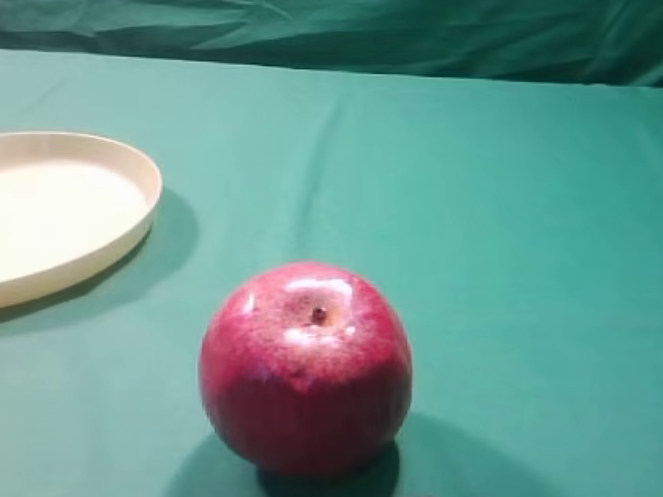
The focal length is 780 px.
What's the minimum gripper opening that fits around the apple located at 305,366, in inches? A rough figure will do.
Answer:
3 inches
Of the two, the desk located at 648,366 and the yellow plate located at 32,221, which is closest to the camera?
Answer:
the desk
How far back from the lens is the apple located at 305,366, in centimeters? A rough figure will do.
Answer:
26 centimeters
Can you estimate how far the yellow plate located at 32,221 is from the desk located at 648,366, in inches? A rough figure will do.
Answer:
14 inches
